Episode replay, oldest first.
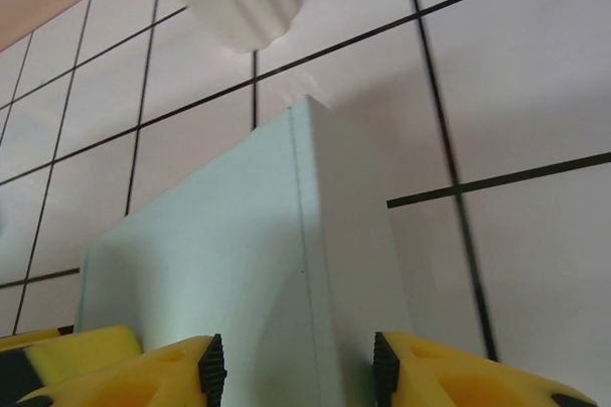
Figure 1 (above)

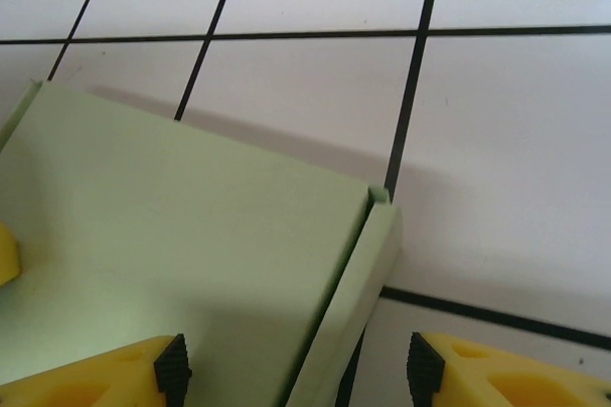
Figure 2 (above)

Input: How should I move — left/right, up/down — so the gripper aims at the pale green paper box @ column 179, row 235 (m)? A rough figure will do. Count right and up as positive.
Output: -0.03, 0.01
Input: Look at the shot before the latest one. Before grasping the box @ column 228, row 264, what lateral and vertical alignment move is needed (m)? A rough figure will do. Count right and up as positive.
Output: -0.02, 0.00
